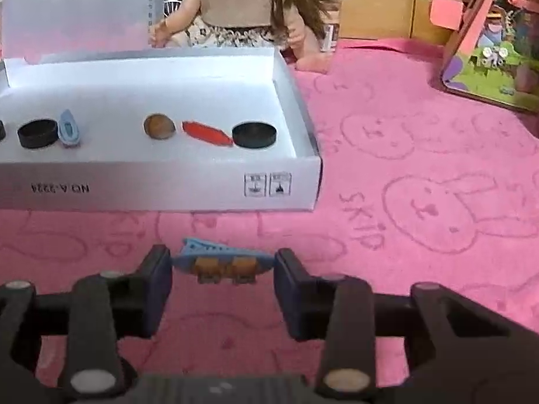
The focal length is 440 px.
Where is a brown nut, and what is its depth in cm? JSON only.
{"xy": [156, 126], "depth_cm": 32.4}
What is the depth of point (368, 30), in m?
0.57
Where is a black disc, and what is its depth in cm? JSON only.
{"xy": [247, 134], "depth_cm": 32.3}
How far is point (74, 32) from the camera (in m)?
0.51
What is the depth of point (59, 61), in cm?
44.0
